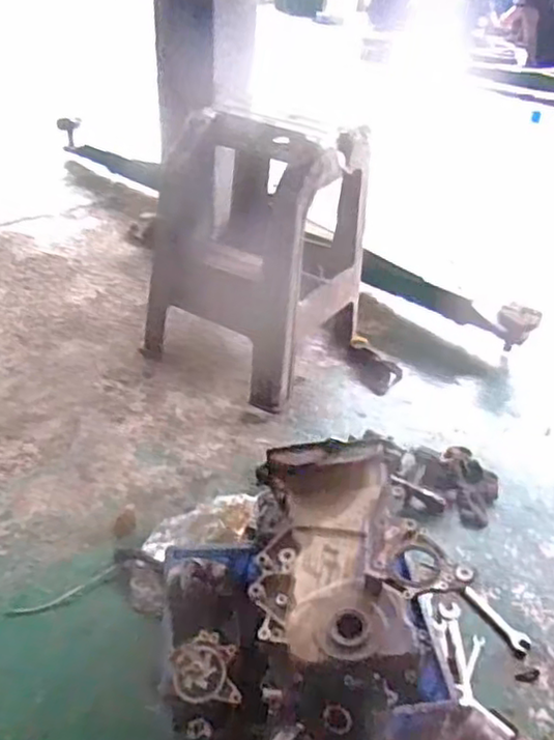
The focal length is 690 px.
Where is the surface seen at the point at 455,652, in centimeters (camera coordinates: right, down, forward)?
(30.7, 48.6, 120.4)

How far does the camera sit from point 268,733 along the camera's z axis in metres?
0.949

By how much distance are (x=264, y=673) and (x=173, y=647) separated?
0.522ft

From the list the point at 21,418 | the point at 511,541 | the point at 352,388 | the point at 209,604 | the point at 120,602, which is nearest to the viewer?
the point at 209,604

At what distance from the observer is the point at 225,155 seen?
204.2 centimetres

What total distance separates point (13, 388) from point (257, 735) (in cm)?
105.6

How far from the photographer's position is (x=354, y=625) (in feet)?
3.276

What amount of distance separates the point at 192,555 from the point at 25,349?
2.950ft

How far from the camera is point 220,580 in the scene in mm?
1099

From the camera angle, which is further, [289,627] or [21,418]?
[21,418]

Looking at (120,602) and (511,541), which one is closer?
(120,602)

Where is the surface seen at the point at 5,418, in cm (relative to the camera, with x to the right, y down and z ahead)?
(-63.7, 11.3, 161.3)

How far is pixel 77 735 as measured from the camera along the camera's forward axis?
1.032 metres

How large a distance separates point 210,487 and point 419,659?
1.994 feet

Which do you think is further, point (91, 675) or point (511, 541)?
point (511, 541)

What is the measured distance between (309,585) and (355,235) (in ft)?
3.256

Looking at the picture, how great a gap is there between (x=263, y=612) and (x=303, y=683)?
12.0 centimetres

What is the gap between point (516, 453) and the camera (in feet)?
5.359

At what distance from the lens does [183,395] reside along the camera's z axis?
172.5cm

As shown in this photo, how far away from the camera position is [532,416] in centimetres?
179.2

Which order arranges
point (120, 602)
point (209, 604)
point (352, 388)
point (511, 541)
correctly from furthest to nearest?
point (352, 388), point (511, 541), point (120, 602), point (209, 604)

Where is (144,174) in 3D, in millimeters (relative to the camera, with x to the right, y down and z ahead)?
(-536, -789, 2780)

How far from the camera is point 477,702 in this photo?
3.654 feet
